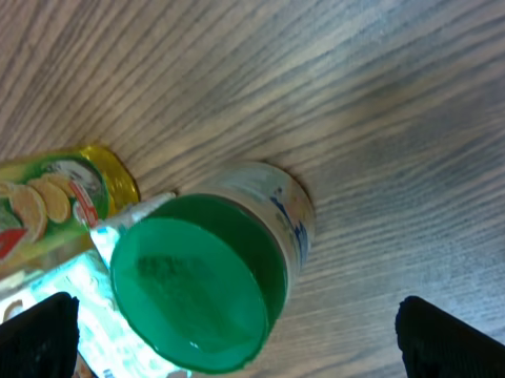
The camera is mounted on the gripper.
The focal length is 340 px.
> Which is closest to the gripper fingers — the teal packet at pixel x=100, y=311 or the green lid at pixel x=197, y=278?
The green lid
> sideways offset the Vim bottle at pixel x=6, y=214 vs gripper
Left: 4.2 inches
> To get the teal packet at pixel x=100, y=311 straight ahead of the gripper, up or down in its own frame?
Down
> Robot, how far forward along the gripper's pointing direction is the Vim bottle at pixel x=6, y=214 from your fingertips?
Around 2.4 inches
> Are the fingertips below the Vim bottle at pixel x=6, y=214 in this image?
Yes
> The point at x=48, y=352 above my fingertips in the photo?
No
